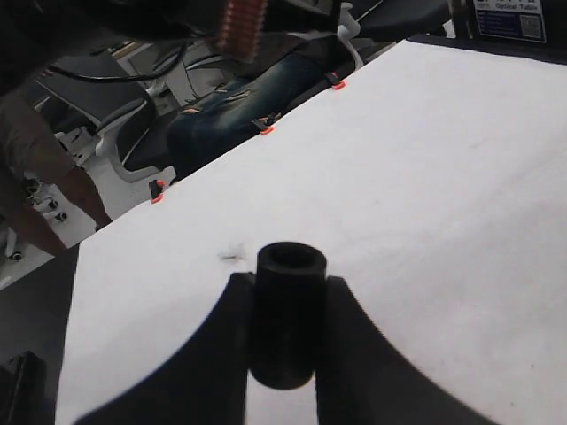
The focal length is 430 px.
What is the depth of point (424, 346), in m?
0.279
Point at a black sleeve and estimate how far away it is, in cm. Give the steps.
Position in the image: (290, 293)
Edge pixels: (279, 389), (296, 243)
Size in the image = √((296 − 279)² + (389 − 243)²) = 147 px
Real size ≈ 3.5 cm
Distance = focal length × real size ÷ size in the image = 430 × 3.5 ÷ 147 = 10.2 cm
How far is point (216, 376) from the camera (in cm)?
7.2
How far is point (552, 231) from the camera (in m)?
0.303
